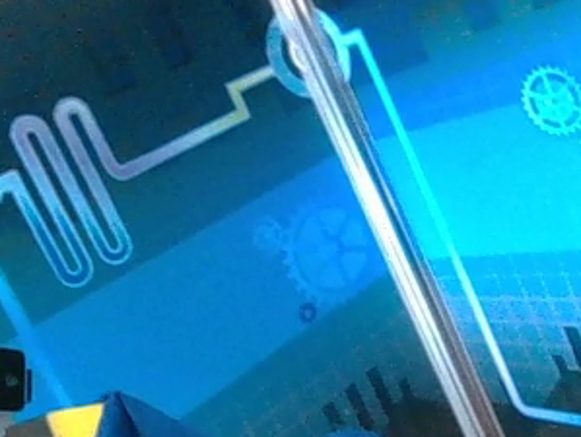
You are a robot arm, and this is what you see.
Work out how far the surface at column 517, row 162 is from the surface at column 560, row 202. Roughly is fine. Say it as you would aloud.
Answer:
three inches
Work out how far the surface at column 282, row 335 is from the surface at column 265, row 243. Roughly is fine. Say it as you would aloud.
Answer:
five inches
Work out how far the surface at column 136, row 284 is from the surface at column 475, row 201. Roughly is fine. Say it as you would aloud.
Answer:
seventeen inches
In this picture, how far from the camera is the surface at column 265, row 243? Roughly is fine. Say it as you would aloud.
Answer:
forty inches
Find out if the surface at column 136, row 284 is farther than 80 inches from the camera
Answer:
no
